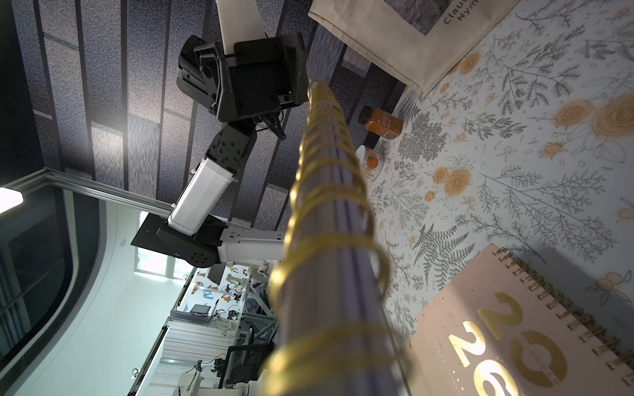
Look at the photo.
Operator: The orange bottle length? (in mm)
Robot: about 115 mm
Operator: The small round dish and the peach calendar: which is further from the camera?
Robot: the small round dish
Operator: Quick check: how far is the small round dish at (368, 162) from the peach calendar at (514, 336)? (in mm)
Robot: about 448 mm
